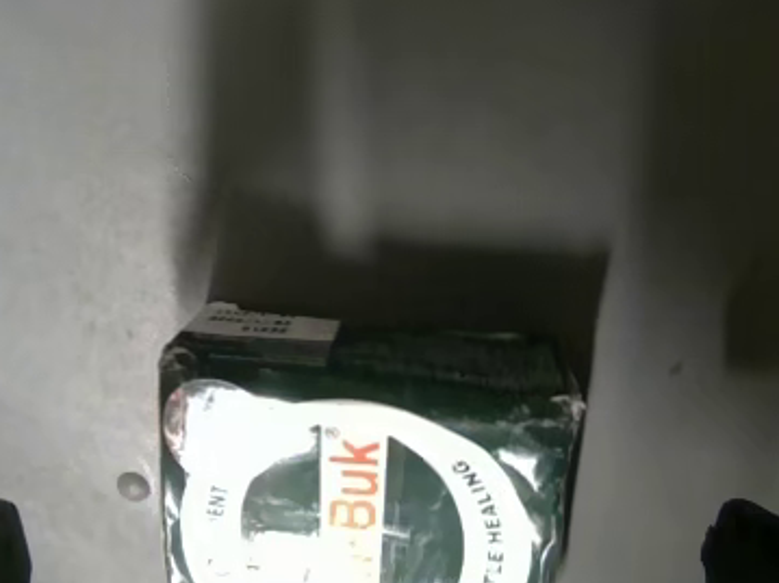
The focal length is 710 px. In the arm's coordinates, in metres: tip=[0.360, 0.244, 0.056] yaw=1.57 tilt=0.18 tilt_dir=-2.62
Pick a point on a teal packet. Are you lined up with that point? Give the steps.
Teal packet: at (369, 447)
Going straight down, the gripper lands at: (359, 497)
Error right in the image ≈ 0.001 m
Error up in the image ≈ 0.009 m
Image right, in the arm's axes = (cos(yaw), sin(yaw)) = (cos(1.57), sin(1.57)) = (0.001, 1.000)
Image up, in the arm's axes = (-sin(yaw), cos(yaw)) = (-1.000, 0.001)
Move = error right · image right + error up · image up = 0.001 · (0.001, 1.000) + 0.009 · (-1.000, 0.001) = (-0.009, 0.001) m
New position = tip + move = (0.360, 0.244) + (-0.009, 0.001) = (0.351, 0.245) m
Length of the move = √((-0.009)² + 0.001²) = 0.009 m
Lined up (within 0.02 m)? 0.009 < 0.02, so yes
